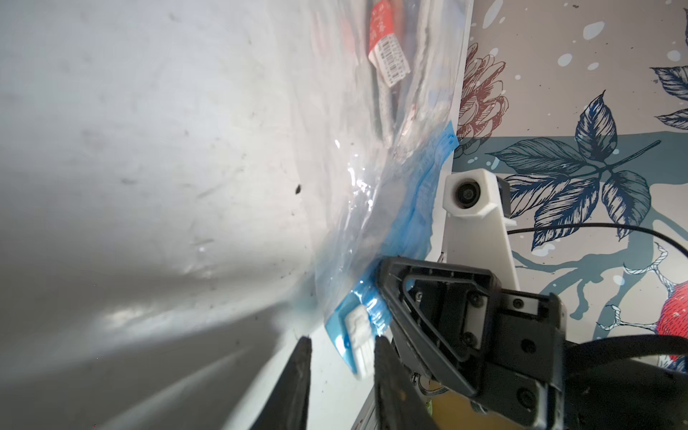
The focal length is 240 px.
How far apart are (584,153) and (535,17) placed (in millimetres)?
308

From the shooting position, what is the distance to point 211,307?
0.07m

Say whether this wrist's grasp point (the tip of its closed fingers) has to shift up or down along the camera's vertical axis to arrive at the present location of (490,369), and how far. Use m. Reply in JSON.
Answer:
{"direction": "down", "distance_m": 0.028}

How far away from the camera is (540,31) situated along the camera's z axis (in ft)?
1.79

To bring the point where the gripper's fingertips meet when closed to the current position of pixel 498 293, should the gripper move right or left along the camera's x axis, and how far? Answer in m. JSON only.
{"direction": "right", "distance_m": 0.093}

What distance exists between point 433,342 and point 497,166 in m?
0.61

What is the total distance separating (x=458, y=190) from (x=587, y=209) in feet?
1.80

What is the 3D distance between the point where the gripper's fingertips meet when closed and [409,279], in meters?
0.05

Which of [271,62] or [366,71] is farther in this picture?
[366,71]

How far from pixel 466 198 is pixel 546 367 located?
10.5 centimetres

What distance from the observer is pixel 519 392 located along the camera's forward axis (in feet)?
0.39

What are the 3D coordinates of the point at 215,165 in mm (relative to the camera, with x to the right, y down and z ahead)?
(-32, -11, 62)

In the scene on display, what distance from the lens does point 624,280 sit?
1.654 ft

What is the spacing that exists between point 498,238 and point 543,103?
0.57 meters

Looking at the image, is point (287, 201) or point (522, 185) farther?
point (522, 185)

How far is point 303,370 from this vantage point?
7.7 cm

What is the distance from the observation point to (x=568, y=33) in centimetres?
52.1

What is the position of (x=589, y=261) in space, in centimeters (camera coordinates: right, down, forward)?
(54.4, 10.6, 52.9)

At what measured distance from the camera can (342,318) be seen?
120 millimetres

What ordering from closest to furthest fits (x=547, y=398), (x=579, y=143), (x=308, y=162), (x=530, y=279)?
1. (x=308, y=162)
2. (x=547, y=398)
3. (x=579, y=143)
4. (x=530, y=279)

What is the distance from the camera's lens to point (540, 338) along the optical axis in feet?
0.41

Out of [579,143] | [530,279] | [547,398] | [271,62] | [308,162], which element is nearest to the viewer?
[271,62]

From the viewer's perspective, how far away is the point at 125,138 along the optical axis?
0.05m

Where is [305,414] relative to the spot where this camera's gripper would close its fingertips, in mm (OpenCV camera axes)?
(-12, 13, -15)

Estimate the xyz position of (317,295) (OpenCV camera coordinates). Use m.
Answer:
(-0.012, 0.039, 0.119)

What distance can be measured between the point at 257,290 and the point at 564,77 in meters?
0.74
